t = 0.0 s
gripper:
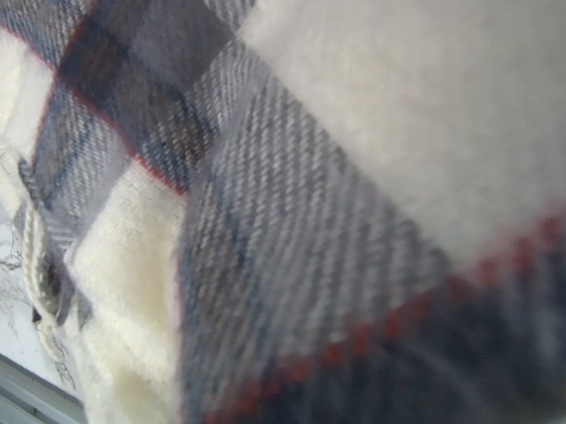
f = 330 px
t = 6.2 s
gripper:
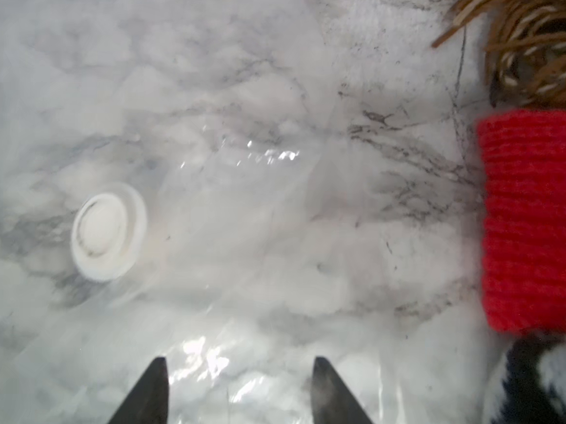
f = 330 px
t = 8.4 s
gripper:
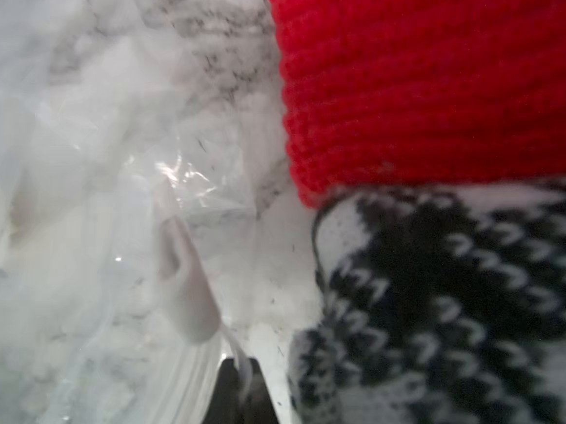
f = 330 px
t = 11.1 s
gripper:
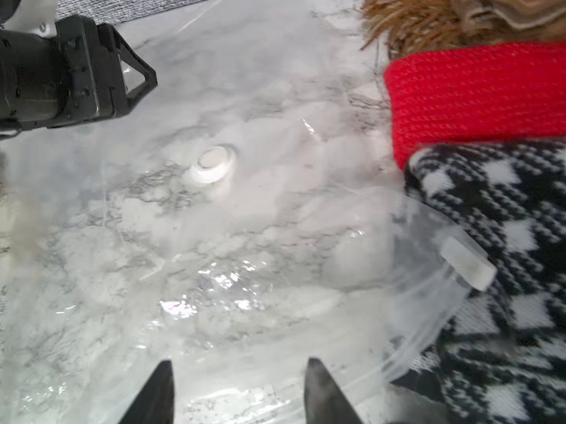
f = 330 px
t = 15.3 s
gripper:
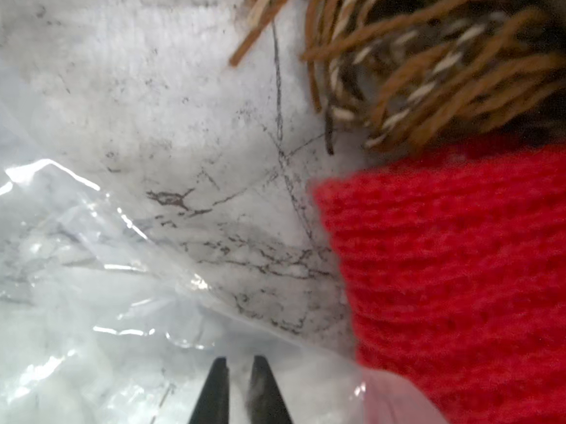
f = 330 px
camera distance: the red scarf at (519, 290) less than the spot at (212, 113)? yep
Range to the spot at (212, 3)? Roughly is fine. 5 in
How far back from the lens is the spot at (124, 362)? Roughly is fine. 4 in
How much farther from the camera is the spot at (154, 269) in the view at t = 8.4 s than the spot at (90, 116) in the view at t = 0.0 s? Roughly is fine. 2 in
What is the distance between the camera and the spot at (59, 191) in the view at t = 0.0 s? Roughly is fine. 4 in
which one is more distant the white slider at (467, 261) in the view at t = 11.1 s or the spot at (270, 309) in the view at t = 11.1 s the spot at (270, 309) in the view at t = 11.1 s
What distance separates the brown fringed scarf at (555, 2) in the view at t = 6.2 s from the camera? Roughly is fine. 7 in
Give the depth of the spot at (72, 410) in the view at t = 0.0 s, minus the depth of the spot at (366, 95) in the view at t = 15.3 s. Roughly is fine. 5 in
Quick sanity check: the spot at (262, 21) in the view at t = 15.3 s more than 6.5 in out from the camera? nope
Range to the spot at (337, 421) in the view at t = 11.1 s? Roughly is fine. 3 in
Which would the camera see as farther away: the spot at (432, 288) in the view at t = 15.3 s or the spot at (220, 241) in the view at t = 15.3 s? the spot at (220, 241) in the view at t = 15.3 s
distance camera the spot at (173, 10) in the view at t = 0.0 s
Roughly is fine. 4 in
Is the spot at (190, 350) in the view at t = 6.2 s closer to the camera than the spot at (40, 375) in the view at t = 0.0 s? yep
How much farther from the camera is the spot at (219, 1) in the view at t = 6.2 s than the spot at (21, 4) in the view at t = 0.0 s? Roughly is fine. 4 in
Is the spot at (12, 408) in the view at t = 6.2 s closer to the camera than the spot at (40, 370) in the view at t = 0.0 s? yep
